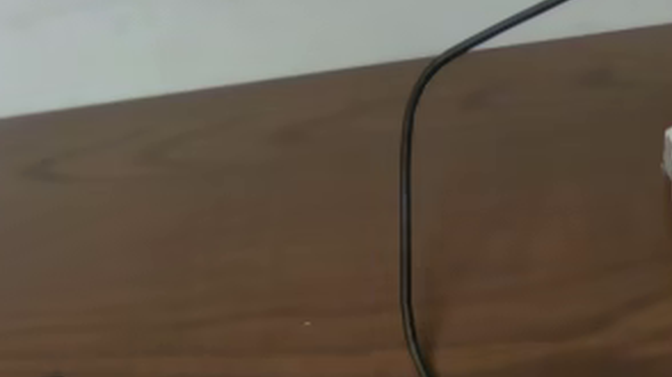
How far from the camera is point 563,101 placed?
49.4cm

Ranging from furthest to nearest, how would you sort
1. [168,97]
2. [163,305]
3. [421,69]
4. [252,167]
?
[168,97] → [421,69] → [252,167] → [163,305]

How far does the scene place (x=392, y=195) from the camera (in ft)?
1.46

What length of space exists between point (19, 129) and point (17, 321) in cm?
27.3

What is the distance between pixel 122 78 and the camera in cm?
65.5

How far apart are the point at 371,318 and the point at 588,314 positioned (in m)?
0.10

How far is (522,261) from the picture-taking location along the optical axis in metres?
0.36

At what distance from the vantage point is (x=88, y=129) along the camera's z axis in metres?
0.63

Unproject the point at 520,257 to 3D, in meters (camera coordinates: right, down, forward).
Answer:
(0.094, 0.035, 0.369)

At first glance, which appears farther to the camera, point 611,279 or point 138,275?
point 138,275

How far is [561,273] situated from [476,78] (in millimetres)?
233

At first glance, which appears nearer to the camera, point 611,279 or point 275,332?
point 611,279

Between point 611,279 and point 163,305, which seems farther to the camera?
point 163,305

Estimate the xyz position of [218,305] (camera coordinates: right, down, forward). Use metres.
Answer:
(-0.059, 0.060, 0.396)

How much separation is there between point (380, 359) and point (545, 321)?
76 mm

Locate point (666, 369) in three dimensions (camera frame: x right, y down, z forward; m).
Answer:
(0.135, 0.074, 0.290)

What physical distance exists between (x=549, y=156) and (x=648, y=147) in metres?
0.06

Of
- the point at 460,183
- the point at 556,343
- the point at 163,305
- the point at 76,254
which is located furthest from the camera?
the point at 76,254

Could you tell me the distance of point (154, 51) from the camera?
25.08 inches

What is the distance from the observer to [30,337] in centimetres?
41.1

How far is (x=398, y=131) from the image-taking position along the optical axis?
0.51 metres

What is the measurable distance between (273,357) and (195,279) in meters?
0.09

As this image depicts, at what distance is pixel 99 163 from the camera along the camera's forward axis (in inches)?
22.36
